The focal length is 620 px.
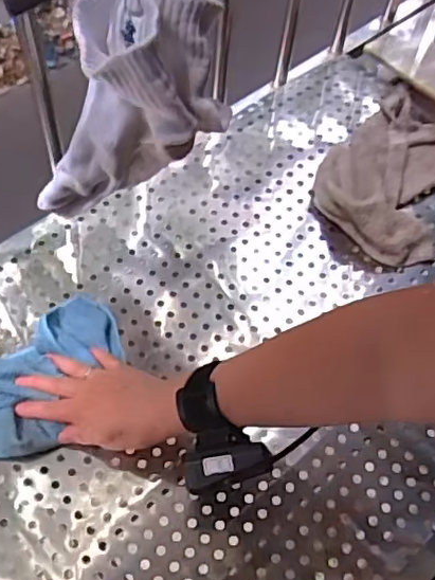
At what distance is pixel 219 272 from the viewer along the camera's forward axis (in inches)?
27.27

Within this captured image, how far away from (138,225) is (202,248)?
8.0 cm

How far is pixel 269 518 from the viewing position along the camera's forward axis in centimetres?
55.3

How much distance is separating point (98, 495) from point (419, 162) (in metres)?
0.537

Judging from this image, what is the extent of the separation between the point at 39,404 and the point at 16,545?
12.5 cm

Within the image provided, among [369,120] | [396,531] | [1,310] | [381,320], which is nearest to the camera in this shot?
[381,320]

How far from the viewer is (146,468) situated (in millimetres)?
573

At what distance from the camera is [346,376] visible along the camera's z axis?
1.435 feet

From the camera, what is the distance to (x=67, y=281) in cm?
67.5

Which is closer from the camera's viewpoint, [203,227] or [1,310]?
[1,310]

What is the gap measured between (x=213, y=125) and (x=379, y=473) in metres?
0.356

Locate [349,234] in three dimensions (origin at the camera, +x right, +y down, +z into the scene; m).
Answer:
(0.153, -0.062, 0.725)

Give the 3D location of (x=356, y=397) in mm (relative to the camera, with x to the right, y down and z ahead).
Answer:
(97, 77, 433)

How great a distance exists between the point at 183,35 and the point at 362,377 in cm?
25.5

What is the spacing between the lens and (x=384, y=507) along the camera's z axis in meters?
0.562

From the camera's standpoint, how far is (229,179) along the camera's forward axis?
763 millimetres

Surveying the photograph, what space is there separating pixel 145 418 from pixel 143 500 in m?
0.088

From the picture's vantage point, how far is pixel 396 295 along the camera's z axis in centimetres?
42.5

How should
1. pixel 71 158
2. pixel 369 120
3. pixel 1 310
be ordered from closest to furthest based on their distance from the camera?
pixel 71 158 → pixel 1 310 → pixel 369 120

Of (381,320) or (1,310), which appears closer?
(381,320)

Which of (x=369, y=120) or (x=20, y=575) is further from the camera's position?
(x=369, y=120)

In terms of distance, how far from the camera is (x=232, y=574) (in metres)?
0.525

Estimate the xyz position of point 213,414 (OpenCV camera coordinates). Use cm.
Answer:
(-0.3, 10.0, 49.0)
